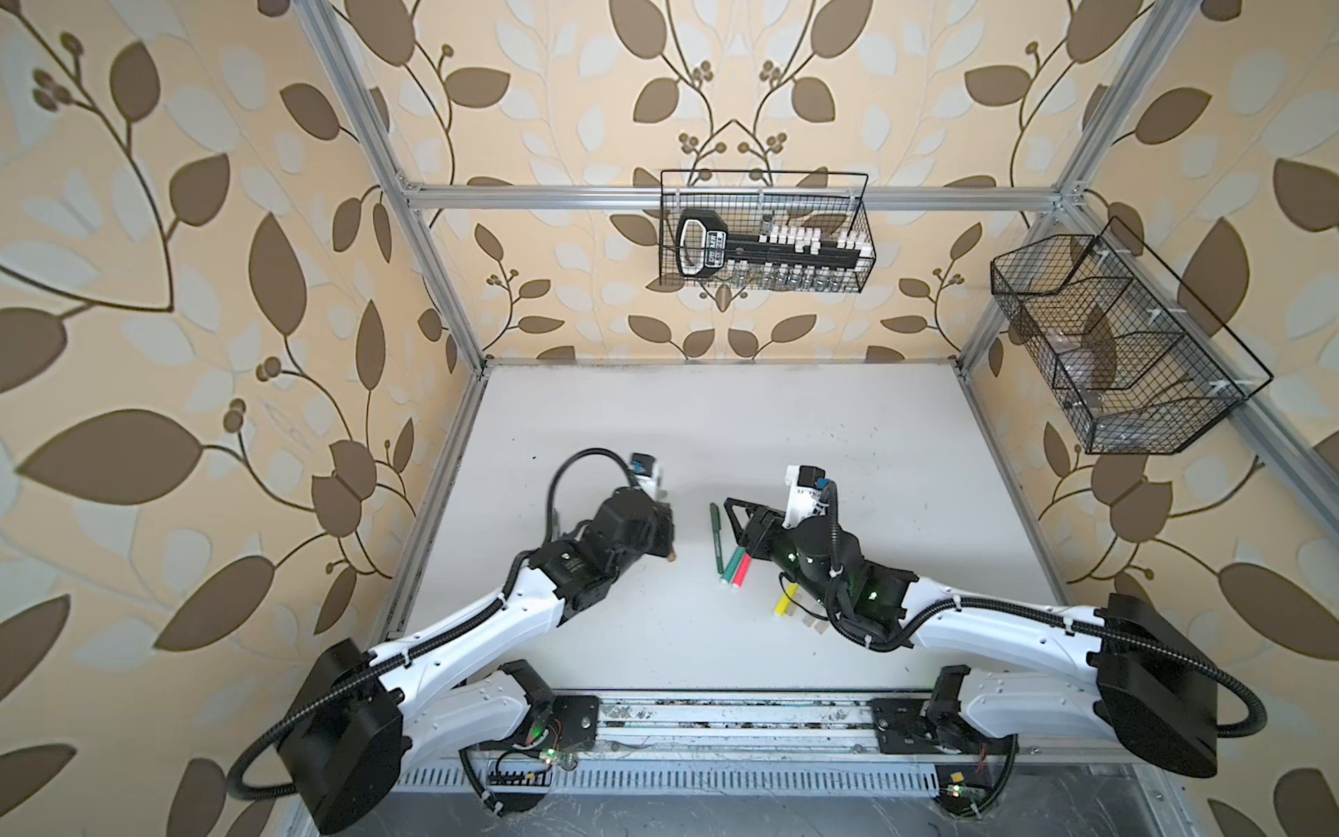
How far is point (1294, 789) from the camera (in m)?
0.595
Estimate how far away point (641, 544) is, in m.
0.645
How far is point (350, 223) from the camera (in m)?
0.822
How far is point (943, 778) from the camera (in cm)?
71.3
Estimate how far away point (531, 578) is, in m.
0.561
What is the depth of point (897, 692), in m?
0.783
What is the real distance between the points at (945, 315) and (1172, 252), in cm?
43.9
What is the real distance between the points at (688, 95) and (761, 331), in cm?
52.4
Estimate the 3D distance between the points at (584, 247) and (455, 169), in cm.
25.6
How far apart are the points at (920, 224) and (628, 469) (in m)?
0.741
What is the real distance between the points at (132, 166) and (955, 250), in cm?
120.7
